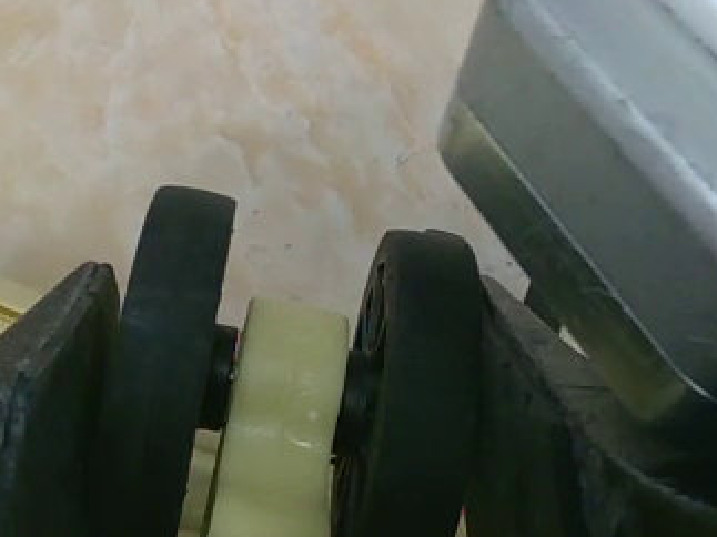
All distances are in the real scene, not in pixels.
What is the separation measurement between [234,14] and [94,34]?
61 mm

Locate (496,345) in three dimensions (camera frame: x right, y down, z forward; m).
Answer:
(0.016, 0.009, 0.120)

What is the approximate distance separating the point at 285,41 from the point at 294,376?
0.255m

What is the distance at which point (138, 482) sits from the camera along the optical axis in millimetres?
103

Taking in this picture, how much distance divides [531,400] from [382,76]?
26.2 cm

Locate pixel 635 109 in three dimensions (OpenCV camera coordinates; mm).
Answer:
(22, -13, 78)

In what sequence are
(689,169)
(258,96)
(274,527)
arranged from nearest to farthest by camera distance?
(689,169), (274,527), (258,96)

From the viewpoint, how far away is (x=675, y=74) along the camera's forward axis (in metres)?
0.079

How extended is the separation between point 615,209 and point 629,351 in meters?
0.013

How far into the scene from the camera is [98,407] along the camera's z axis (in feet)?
0.305

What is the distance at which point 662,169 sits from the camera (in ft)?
0.251

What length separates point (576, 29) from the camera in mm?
82

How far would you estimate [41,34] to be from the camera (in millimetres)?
379

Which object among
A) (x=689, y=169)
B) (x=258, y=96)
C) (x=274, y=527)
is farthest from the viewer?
(x=258, y=96)

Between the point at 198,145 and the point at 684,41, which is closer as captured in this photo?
the point at 684,41

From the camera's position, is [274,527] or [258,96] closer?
[274,527]

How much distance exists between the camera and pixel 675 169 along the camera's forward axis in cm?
7.6

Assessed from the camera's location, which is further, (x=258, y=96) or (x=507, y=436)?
(x=258, y=96)

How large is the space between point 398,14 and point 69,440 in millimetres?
285

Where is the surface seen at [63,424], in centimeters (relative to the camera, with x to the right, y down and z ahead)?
(-2.7, 1.4, 8.8)

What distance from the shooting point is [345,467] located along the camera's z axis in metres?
0.123

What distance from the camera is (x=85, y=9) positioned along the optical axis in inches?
14.78

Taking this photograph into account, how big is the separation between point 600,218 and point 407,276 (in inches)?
1.78
